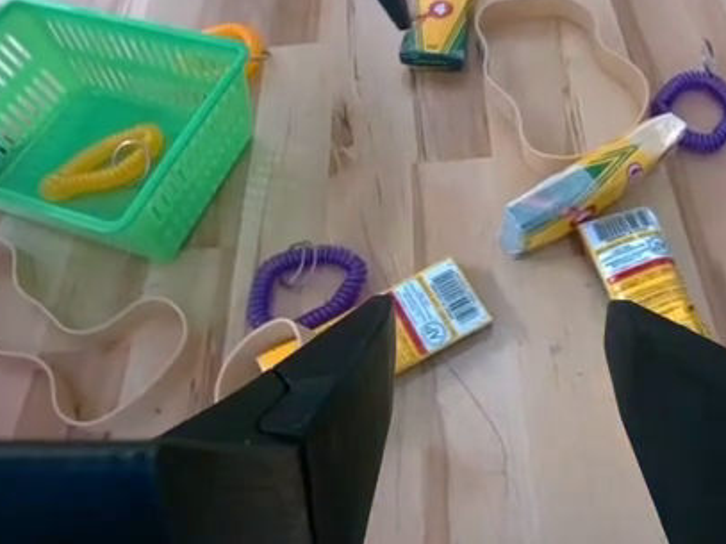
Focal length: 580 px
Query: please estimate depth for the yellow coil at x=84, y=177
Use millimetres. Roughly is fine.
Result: Estimated at 303 millimeters.
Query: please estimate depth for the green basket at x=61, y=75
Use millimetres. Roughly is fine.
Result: Estimated at 339 millimeters.
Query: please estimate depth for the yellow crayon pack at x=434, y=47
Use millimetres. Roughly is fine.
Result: Estimated at 332 millimeters.
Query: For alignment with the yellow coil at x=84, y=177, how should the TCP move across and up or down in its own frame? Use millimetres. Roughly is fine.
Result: Aligning the claw with the yellow coil at x=84, y=177 in the gripper's frame takes 203 millimeters left and 21 millimeters down.
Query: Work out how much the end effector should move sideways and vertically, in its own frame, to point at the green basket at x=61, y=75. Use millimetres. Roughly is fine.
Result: Move the gripper 240 millimeters left and 27 millimeters up.
